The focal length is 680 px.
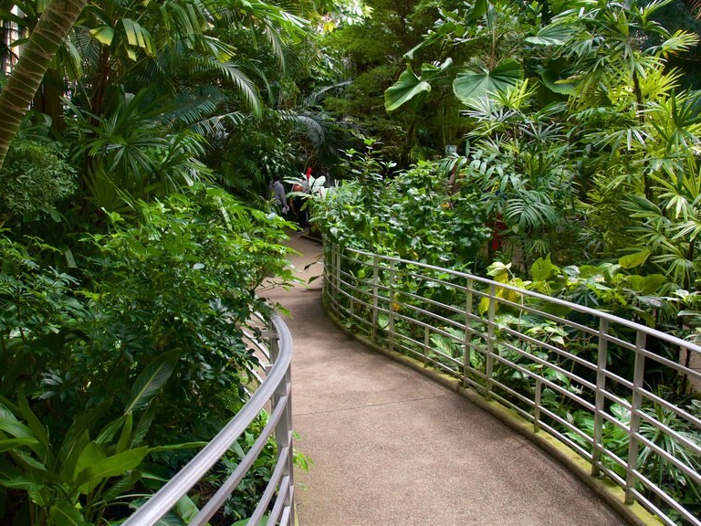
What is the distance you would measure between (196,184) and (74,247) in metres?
2.10

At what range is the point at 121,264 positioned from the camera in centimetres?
325

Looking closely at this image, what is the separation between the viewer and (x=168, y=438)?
3.03m

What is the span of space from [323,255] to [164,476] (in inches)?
264

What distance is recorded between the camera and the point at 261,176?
1522 cm

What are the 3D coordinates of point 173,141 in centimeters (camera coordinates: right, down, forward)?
(-157, -108, 602)

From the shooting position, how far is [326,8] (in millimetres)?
8776

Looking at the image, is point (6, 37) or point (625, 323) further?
point (6, 37)

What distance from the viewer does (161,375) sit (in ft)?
9.84

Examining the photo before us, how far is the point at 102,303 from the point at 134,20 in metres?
3.51

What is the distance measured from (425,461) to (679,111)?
394 centimetres

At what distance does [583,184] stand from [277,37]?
4266 millimetres

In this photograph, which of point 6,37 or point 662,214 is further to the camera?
point 6,37

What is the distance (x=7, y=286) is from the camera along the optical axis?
10.7 ft

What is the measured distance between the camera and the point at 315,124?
1682 centimetres

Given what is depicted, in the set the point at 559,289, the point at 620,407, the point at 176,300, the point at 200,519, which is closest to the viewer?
the point at 200,519

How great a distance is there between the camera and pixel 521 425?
4656 mm

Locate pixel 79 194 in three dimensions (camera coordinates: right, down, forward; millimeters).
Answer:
(-2245, -572, 5625)

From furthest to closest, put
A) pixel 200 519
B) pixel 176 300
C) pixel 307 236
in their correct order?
1. pixel 307 236
2. pixel 176 300
3. pixel 200 519

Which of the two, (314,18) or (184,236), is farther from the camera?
(314,18)

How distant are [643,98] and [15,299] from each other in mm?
5898

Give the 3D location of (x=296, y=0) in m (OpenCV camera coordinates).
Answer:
(-0.70, -3.41, 8.78)

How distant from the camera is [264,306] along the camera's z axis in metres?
3.46
